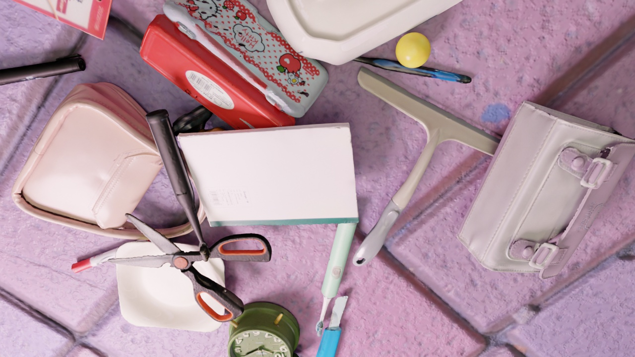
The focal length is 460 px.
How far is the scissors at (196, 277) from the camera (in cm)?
64.8
